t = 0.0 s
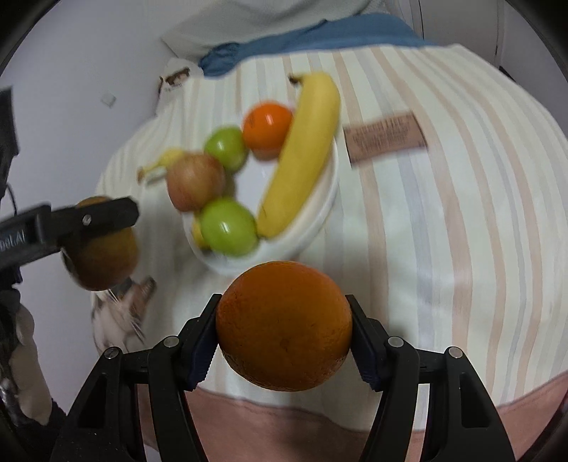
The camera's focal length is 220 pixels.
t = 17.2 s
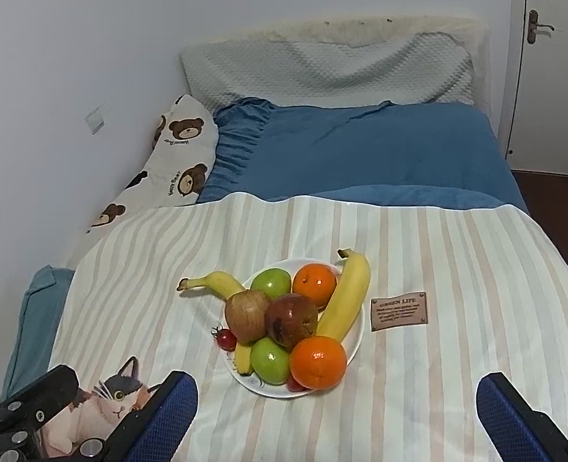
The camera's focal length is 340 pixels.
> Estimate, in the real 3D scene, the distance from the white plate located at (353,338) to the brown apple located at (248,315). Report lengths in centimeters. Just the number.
12.9
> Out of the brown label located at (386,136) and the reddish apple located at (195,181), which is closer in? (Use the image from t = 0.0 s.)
brown label
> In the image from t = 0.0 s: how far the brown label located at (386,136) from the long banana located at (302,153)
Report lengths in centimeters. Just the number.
7.7
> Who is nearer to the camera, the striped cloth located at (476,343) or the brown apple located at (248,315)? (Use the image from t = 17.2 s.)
striped cloth
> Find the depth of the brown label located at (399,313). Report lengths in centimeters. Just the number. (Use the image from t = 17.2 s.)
38.9
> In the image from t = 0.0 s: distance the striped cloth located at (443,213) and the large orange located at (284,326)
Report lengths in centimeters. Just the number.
13.6
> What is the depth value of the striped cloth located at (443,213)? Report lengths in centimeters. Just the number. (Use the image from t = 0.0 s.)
12.7
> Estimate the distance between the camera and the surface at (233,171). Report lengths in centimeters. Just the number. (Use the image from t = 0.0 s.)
25.6
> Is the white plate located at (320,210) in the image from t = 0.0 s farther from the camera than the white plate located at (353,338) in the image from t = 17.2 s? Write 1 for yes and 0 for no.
0
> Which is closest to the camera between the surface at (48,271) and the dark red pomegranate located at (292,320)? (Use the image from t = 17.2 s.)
dark red pomegranate located at (292,320)
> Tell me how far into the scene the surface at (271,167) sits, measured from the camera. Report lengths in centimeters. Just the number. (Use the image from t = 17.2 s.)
128.9
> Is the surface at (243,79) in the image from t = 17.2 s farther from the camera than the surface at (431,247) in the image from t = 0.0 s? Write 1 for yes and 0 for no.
1
